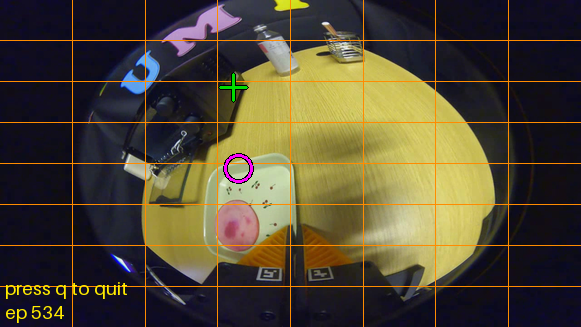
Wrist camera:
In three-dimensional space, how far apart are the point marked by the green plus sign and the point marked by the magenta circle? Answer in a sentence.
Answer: A string stretched from the point marked by the green plus sign to the point marked by the magenta circle would measure 23.8cm.
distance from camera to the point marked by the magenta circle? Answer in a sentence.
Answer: The depth of the point marked by the magenta circle is 21.3cm.
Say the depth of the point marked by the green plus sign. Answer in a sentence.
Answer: The camera sees the point marked by the green plus sign at a depth of 28.0cm.
